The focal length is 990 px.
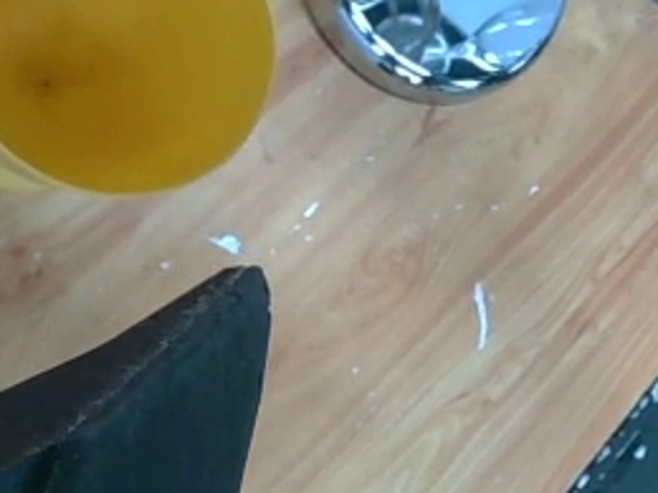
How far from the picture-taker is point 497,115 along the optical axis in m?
0.503

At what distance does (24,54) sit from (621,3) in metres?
0.331

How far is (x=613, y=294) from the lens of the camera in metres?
0.538

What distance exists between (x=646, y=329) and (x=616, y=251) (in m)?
0.051

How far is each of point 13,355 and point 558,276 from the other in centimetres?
26.9

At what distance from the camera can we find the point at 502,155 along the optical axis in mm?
505

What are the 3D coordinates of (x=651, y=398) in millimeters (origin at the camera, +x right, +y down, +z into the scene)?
(185, 87, 553)

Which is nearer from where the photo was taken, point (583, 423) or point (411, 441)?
point (411, 441)

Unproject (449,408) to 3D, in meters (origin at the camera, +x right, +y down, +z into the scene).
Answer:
(0.061, 0.081, 0.498)

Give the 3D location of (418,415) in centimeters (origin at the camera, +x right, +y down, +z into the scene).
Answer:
(4.5, 8.3, 49.1)

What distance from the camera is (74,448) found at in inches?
3.44

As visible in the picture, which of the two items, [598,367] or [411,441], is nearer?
[411,441]

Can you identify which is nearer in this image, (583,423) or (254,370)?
(254,370)

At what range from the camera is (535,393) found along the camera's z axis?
51.9 centimetres

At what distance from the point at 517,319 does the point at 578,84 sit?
13.2cm

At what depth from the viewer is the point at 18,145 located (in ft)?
1.016

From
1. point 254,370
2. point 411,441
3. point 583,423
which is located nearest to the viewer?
point 254,370

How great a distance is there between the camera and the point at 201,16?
302mm

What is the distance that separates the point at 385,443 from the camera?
0.484m

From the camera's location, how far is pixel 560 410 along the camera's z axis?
52.7 centimetres

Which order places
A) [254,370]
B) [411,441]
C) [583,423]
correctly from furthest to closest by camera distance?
[583,423] → [411,441] → [254,370]

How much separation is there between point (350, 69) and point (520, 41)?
88 mm
